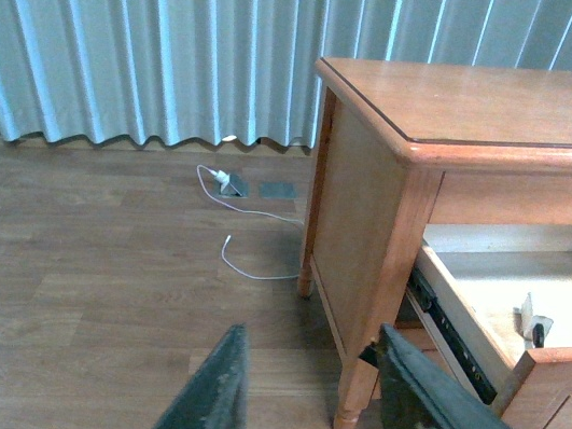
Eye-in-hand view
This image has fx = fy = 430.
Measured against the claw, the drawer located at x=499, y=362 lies right.
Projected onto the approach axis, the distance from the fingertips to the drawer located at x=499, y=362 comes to 18.1 centimetres.
